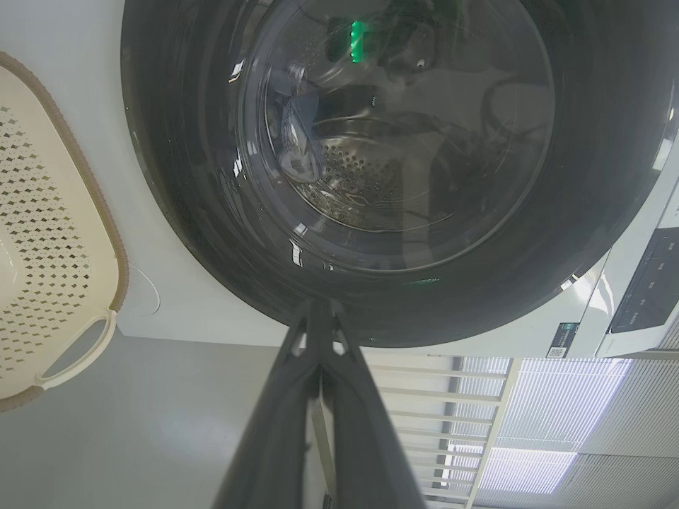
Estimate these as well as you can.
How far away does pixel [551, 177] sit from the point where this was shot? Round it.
About 12 inches
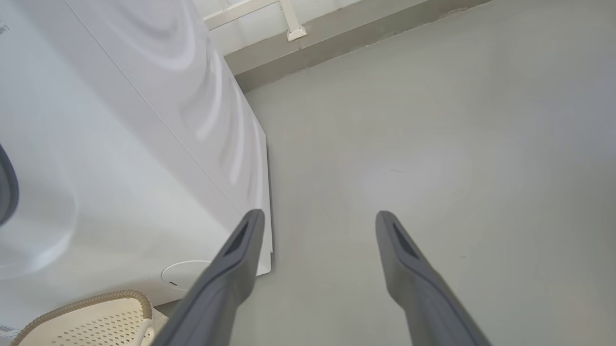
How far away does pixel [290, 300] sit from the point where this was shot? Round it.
About 17 inches
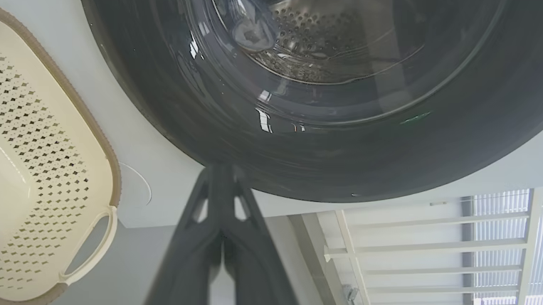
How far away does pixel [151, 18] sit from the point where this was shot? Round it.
About 12 inches
